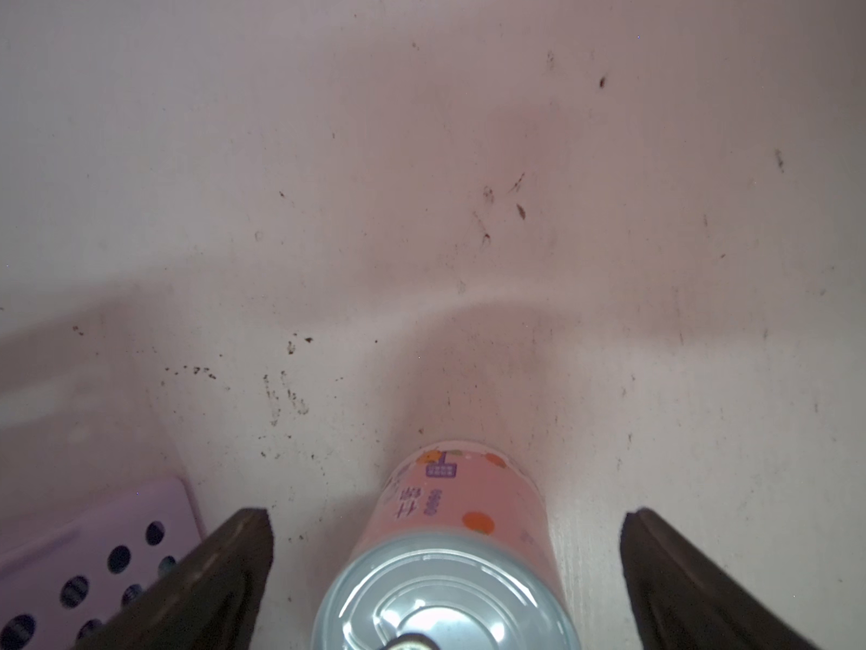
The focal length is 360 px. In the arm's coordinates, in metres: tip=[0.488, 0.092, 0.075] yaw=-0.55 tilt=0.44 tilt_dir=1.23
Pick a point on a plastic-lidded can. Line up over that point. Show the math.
Plastic-lidded can: pixel (450, 574)
Going straight down, the gripper lands at: (456, 517)
Gap right in the picture ≈ -0.002 m
Gap up in the picture ≈ -0.013 m
Picture right, in the arm's axes = (cos(yaw), sin(yaw)) = (cos(-0.55), sin(-0.55)) = (0.853, -0.523)
Picture up, in the arm's axes = (-sin(yaw), cos(yaw)) = (0.523, 0.853)
Move = gap right * picture right + gap up * picture up = -0.002 * (0.853, -0.523) + (-0.013) * (0.523, 0.853) = (-0.009, -0.010) m
Target = tip + move = (0.488, 0.092) + (-0.009, -0.010) = (0.479, 0.082) m
Length of the move = sqrt((-0.009)^2 + (-0.010)^2) = 0.013 m
Lined up before the move (within 0.02 m)? 0.013 < 0.02, so yes
